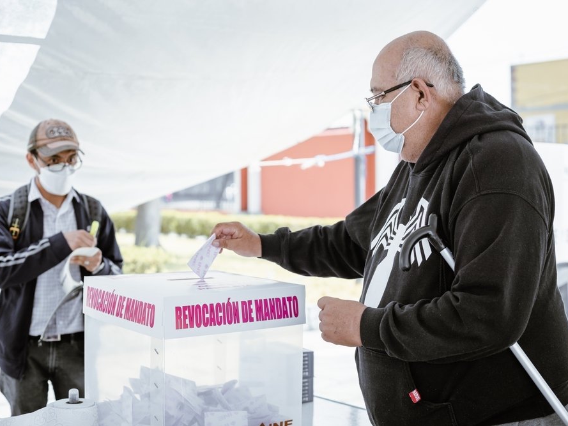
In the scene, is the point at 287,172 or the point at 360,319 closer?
the point at 360,319

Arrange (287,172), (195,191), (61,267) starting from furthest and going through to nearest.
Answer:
(195,191) → (287,172) → (61,267)

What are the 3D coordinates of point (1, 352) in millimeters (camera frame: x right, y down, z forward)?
(-1026, 509, 2532)

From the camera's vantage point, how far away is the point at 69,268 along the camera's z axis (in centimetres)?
257

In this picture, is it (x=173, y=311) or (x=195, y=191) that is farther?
(x=195, y=191)

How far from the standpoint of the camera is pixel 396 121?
64.8 inches

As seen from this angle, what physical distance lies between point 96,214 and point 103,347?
1.18 metres

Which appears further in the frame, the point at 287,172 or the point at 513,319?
the point at 287,172

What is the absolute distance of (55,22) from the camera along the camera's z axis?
2.30m

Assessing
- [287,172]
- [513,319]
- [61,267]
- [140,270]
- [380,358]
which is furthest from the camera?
[287,172]

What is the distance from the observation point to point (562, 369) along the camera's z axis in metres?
1.47

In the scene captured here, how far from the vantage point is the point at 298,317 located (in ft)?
5.23

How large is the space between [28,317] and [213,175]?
217 centimetres

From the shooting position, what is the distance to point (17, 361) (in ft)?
8.22

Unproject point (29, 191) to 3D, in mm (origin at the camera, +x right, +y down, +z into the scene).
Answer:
(-961, -82, 2632)

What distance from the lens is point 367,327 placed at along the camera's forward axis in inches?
55.6

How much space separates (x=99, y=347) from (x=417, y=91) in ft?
3.19

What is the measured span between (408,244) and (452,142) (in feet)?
0.89

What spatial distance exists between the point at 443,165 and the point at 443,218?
14 cm

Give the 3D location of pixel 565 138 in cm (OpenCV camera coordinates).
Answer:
(584, -155, 1431)

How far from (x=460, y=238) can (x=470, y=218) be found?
0.05 m

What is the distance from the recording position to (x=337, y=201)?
53.2 feet

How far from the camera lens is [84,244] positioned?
2.49 meters
